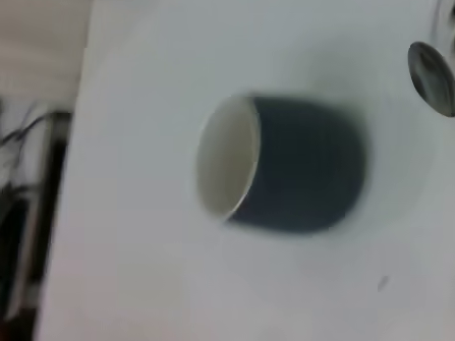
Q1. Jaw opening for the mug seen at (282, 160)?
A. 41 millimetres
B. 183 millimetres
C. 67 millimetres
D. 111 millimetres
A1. D

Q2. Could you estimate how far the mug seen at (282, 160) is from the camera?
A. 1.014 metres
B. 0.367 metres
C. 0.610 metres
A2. B

